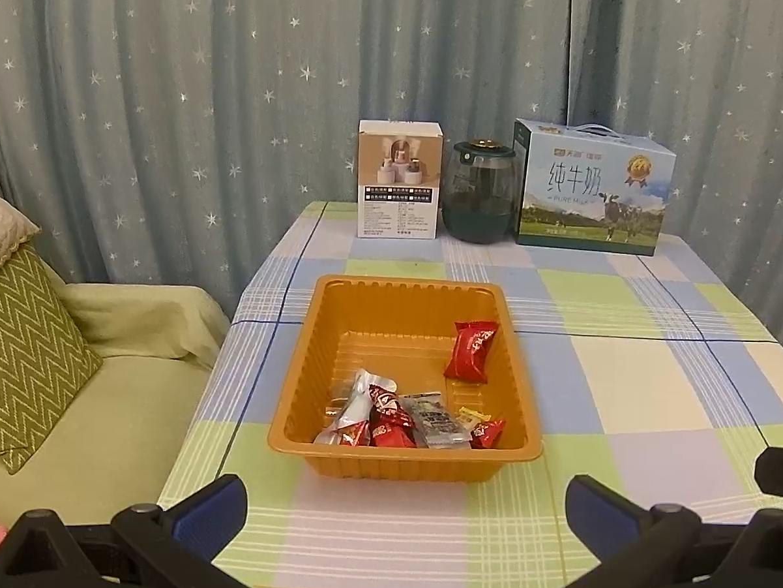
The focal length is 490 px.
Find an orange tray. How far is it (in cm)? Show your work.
Location: (315, 339)
Opposite edges: (286, 373), (532, 386)
Size in the image = sqrt((532 - 286)^2 + (386 - 373)^2) = 246 px
Real size: about 22.0 cm
Distance = focal length * real size / size in the image = 490 * 22.0 / 246 = 43.8 cm
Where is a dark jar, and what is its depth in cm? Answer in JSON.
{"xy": [481, 192], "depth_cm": 75.6}
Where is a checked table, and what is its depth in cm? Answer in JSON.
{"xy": [647, 392], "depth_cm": 52.2}
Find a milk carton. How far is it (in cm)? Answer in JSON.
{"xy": [592, 198], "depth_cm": 75.6}
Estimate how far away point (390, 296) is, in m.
0.562
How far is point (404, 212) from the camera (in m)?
0.780
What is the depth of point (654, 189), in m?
0.739
